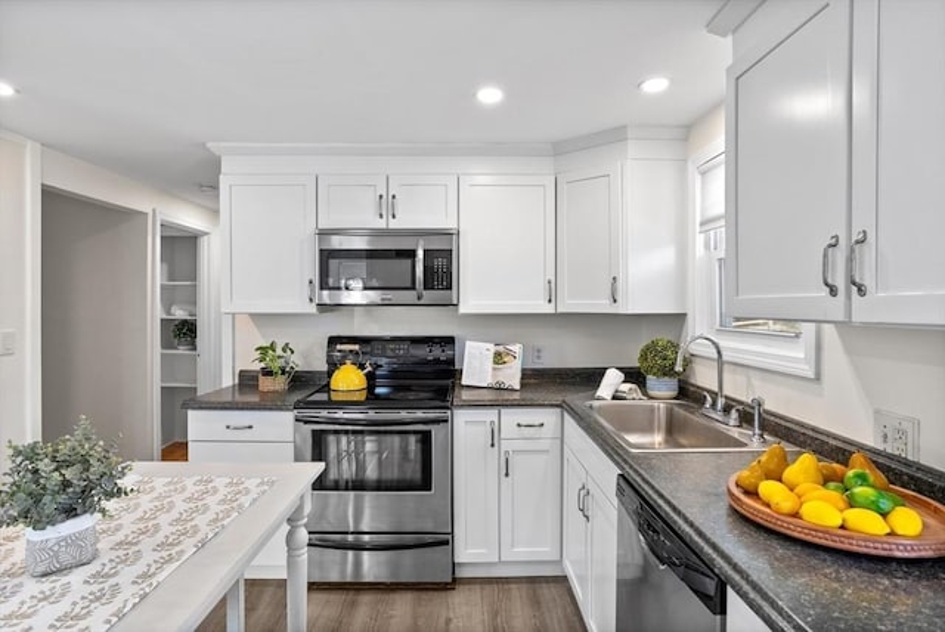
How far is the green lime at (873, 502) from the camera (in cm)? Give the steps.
Endpoints: (846, 491), (899, 505)
Real size ≈ 10.0 cm
Size in pixels = √((899 - 846)² + (505 - 491)²) = 55 px
Focal length ≈ 540 px
Distance = focal length · real size / size in pixels = 540 · 10.0 / 55 = 98.2 cm
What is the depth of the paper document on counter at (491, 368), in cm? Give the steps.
Endpoints: (462, 365), (522, 365)
Real size ≈ 32.9 cm
Size in pixels = 522 - 462 = 60 px
Distance = focal length · real size / size in pixels = 540 · 32.9 / 60 = 296.1 cm
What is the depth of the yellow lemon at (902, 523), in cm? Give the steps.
Endpoints: (886, 521), (923, 521)
Real size ≈ 6.7 cm
Size in pixels = 923 - 886 = 37 px
Distance = focal length · real size / size in pixels = 540 · 6.7 / 37 = 97.8 cm
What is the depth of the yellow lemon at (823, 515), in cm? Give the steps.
Endpoints: (799, 509), (843, 521)
Real size ≈ 8.5 cm
Size in pixels = √((843 - 799)² + (521 - 509)²) = 46 px
Distance = focal length · real size / size in pixels = 540 · 8.5 / 46 = 99.8 cm
